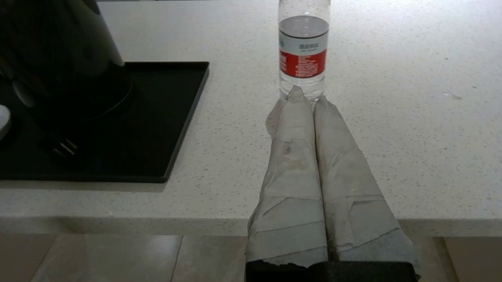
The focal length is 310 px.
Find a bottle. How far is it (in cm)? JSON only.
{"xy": [304, 0], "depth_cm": 34.4}
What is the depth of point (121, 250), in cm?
110.7
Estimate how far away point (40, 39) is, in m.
0.338
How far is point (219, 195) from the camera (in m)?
0.343
